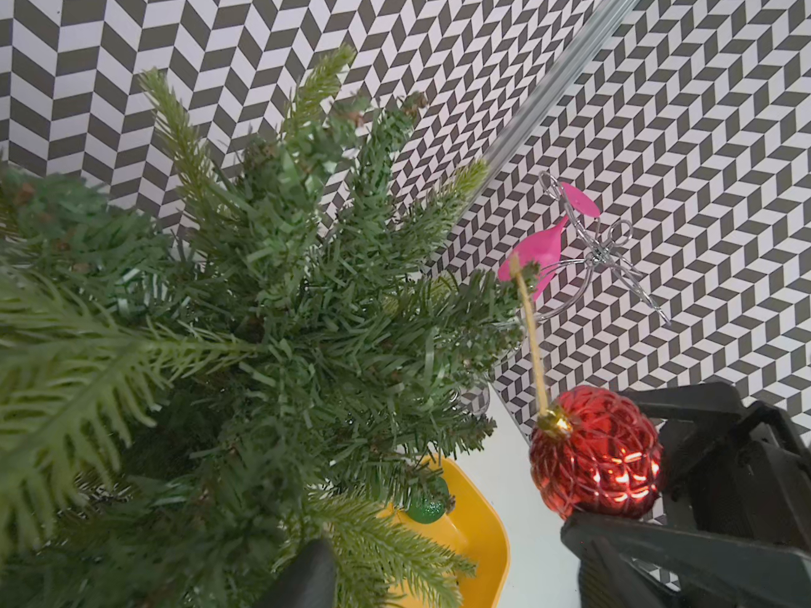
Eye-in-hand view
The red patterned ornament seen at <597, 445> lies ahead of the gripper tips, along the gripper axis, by 6 cm.
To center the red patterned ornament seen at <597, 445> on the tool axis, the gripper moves 6 cm to the right and 3 cm down.
